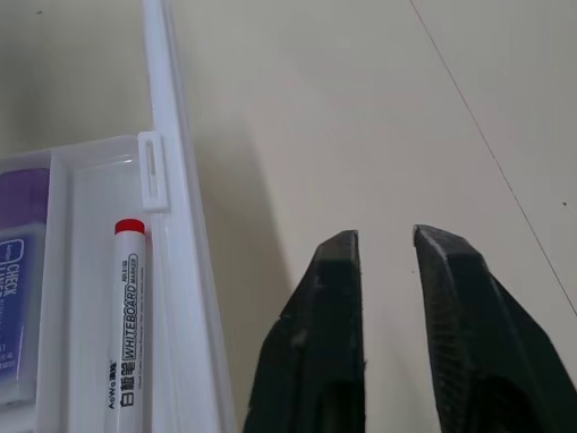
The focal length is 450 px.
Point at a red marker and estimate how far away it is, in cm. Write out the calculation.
Pixel: (121, 426)
Edges: (110, 342), (143, 344)
Size in the image = √((143 − 110)² + (344 − 342)²) = 33 px
True size ≈ 1.3 cm
Depth = focal length × true size ÷ size in the image = 450 × 1.3 ÷ 33 = 17.7 cm
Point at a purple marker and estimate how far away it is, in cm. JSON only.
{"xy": [16, 234], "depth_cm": 20.4}
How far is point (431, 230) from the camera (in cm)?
9.4
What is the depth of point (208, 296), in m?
0.11
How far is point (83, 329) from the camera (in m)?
0.19
